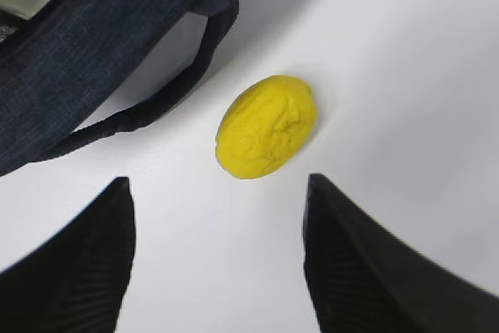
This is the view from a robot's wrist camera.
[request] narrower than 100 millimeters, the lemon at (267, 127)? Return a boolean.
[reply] True
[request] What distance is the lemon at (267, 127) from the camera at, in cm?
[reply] 23.3 centimeters
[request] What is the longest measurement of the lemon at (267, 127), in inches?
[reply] 2.7 inches
